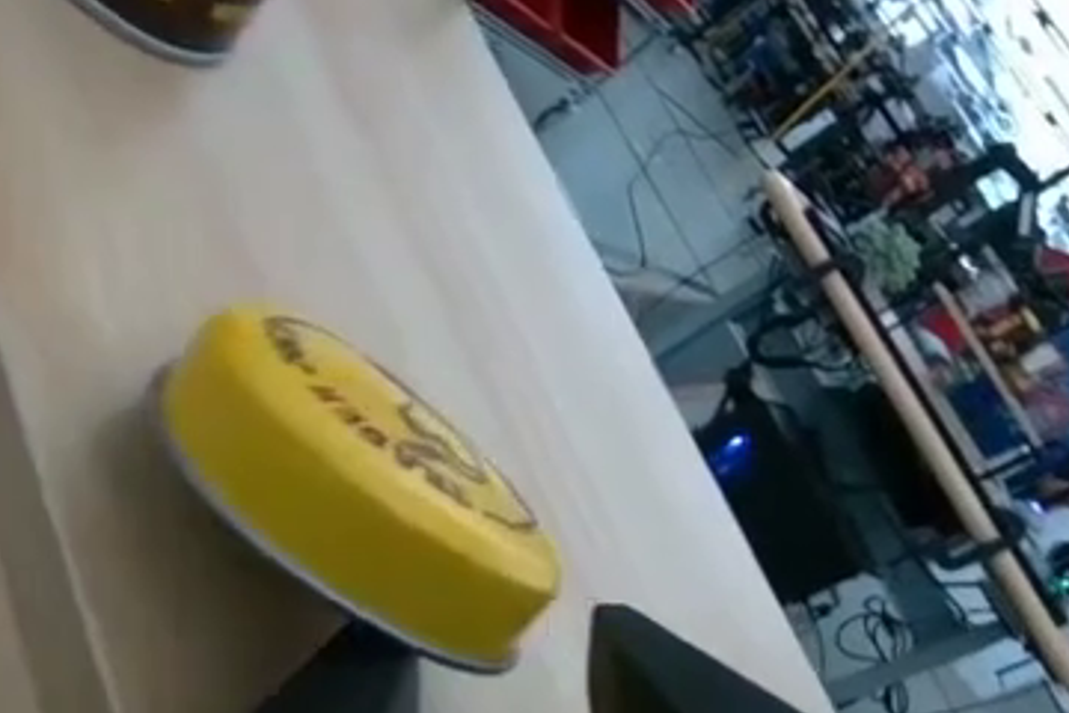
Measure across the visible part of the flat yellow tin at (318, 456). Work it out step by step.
Real size ≈ 4.6 cm
Endpoints: (183, 355), (535, 619)
Size in the image = sqrt((535 - 183)^2 + (619 - 355)^2) = 440 px
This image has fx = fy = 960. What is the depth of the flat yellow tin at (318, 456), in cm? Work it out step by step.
Distance = focal length * real size / size in the image = 960 * 4.6 / 440 = 10.0 cm
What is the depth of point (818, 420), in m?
2.322
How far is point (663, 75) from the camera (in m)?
4.156
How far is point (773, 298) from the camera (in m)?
2.561
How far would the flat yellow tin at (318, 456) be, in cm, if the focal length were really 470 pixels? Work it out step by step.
Distance = focal length * real size / size in the image = 470 * 4.6 / 440 = 4.9 cm
